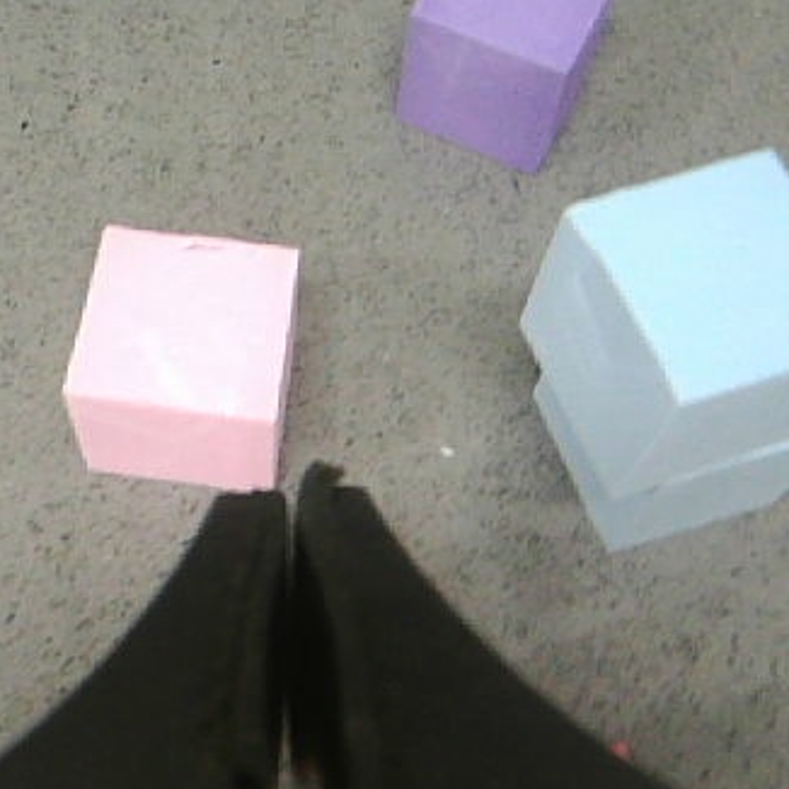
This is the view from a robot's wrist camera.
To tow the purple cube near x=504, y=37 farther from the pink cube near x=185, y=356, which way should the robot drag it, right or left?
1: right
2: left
1
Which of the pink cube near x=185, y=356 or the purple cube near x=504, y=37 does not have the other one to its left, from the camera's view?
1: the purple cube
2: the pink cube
2
